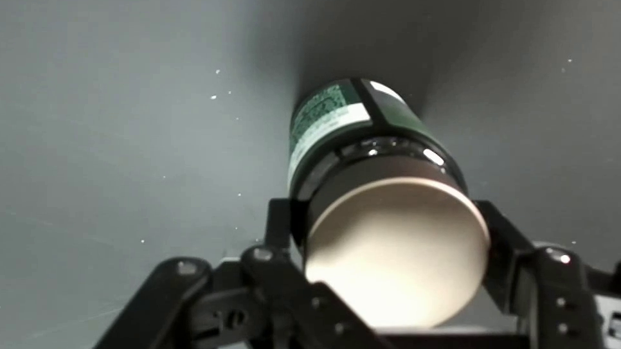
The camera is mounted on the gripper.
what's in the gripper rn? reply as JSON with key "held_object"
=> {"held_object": "bottle with a pale cap and a green and white label"}
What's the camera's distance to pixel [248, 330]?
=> 11.8cm
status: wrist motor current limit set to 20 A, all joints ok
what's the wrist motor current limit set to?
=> The wrist motor current limit is set to 20 A.
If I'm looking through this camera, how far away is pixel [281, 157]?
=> 25.3cm
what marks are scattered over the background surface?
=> small white specks
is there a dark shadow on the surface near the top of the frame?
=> Yes, there's a dark shadow on the surface near the top.
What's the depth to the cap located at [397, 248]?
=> 14.2cm
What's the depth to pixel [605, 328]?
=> 11.8cm
